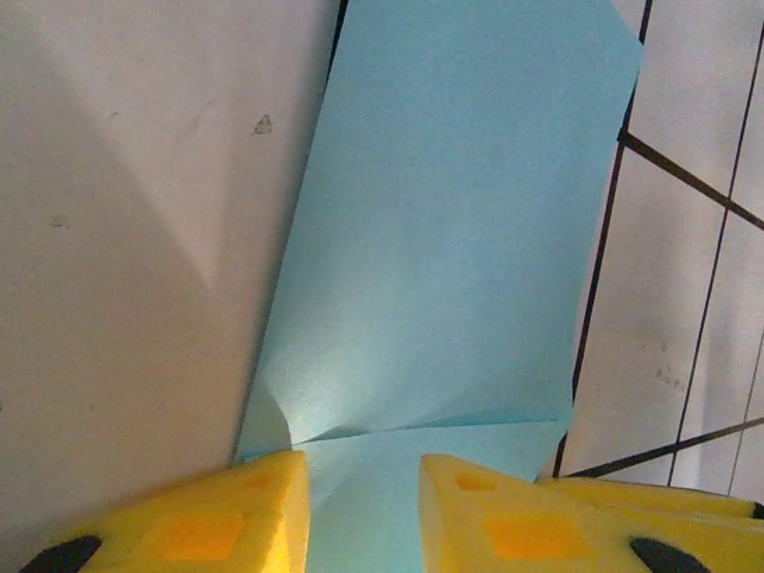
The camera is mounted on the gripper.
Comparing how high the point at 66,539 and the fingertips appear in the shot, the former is lower.
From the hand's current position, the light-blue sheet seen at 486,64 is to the right.
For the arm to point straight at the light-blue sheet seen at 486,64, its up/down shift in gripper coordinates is 2.4 in up.
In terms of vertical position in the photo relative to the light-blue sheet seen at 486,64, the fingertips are further down.
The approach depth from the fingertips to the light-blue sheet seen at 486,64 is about 1.9 in.
